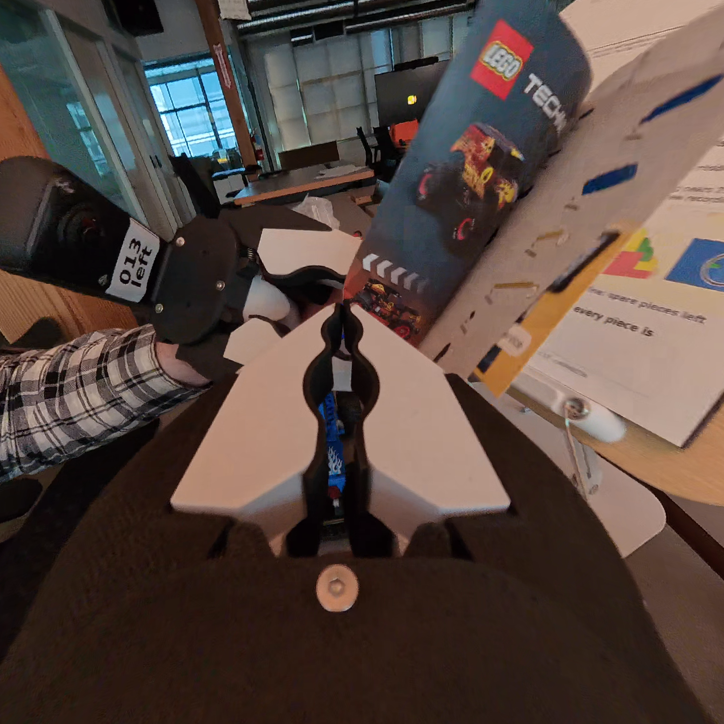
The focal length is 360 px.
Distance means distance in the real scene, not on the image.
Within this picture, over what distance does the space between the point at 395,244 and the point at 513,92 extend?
60 mm

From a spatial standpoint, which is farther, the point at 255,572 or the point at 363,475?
the point at 363,475

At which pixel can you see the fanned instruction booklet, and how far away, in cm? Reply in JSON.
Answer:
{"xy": [483, 172], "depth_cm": 12.5}

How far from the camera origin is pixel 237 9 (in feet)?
6.78

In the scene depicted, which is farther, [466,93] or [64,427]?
[64,427]

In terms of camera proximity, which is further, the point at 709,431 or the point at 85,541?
the point at 709,431

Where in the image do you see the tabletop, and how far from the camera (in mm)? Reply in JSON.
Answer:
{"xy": [709, 467], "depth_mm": 165}

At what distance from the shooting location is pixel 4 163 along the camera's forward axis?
0.385 feet

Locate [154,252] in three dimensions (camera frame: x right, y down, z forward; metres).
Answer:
(-0.117, -0.062, 0.189)

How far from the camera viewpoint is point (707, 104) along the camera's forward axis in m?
0.09

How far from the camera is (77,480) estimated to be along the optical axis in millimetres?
412

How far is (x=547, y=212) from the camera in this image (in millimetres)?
123

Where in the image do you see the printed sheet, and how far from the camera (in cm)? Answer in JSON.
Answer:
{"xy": [672, 296], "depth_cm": 18.3}

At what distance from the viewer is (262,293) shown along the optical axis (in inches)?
7.78

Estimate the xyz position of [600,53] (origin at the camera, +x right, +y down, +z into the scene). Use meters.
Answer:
(0.176, -0.231, 0.263)

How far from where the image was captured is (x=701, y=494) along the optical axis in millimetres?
165

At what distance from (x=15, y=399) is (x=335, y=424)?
0.956ft

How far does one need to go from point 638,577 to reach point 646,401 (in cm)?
18.6

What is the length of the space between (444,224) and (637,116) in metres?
0.06

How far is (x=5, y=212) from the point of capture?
117 millimetres
